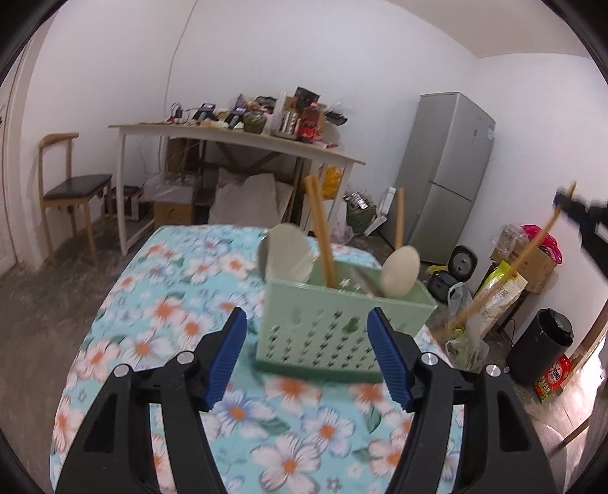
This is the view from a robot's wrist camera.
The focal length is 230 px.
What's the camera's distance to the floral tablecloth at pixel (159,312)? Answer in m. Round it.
0.26
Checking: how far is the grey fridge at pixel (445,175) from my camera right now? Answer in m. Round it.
1.59
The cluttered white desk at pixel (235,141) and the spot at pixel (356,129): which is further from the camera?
spot at pixel (356,129)
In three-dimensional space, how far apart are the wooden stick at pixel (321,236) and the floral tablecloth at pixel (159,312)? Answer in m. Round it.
0.23
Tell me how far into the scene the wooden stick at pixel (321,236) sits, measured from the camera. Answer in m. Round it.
0.25
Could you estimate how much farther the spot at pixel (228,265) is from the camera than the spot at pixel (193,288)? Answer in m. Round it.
0.07
